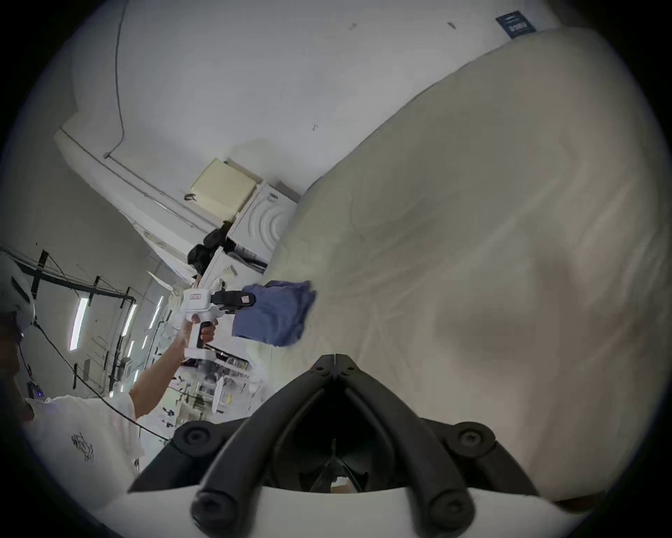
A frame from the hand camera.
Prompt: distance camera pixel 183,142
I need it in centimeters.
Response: about 125.4 cm

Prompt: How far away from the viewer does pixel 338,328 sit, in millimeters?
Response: about 316 mm

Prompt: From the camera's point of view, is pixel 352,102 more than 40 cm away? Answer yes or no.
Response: yes

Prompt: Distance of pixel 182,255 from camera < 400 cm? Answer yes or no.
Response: yes

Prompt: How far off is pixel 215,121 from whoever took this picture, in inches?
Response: about 41.5 in

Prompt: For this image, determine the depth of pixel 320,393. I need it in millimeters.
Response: about 74 mm

